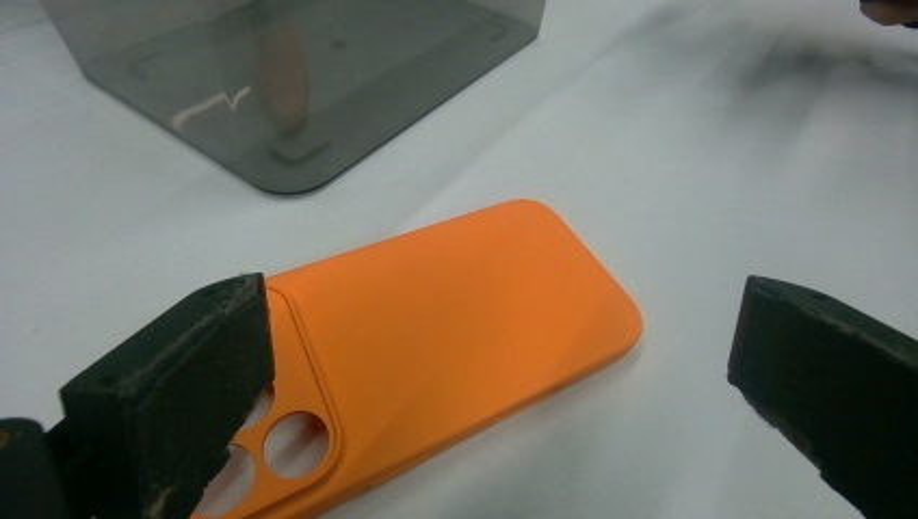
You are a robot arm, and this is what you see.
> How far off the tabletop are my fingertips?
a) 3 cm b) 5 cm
b)
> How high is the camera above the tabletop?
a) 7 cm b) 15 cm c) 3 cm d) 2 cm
b)
